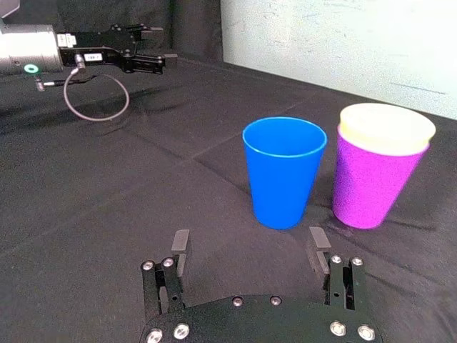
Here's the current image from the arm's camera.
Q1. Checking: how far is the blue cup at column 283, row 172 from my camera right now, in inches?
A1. 7.9 inches.

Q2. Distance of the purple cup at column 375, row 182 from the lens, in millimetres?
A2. 206 millimetres.

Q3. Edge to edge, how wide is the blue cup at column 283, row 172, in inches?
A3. 2.2 inches.

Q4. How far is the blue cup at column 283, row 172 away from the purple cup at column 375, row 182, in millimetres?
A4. 69 millimetres.

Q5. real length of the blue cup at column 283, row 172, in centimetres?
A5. 9.4 centimetres.

